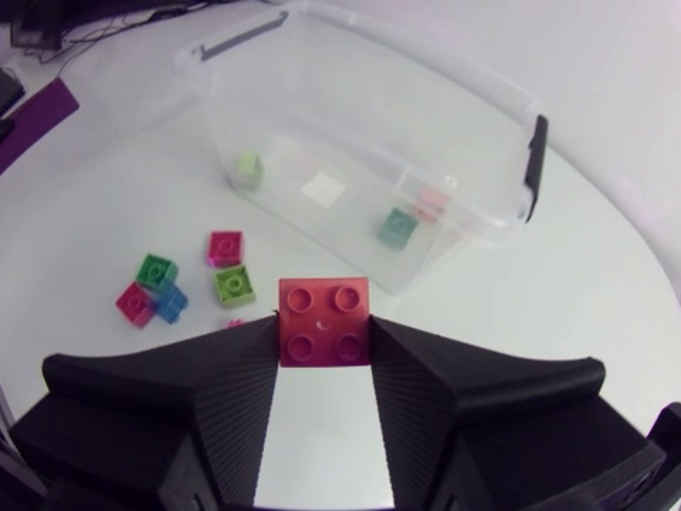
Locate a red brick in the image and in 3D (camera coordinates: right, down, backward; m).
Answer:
[324, 320], at (-0.005, 0.021, -0.102)

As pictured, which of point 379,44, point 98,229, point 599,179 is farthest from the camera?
point 599,179

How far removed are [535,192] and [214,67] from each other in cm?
27.6

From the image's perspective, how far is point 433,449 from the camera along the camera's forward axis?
4.9 cm

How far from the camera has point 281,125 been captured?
0.18 m

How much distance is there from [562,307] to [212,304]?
406mm

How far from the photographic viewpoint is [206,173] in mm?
361

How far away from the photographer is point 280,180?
0.892ft

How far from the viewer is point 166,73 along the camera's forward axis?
1.524 feet

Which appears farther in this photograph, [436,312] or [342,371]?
[436,312]

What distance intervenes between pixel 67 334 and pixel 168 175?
9.01 inches

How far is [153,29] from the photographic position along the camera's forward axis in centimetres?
56.9

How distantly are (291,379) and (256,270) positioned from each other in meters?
0.11

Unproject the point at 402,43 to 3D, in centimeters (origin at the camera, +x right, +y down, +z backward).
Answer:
(6.2, -20.6, -26.2)

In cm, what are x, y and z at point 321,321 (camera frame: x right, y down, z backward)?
(-0.6, 2.1, -10.2)

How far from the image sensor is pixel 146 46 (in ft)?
1.71

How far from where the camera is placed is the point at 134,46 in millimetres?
521
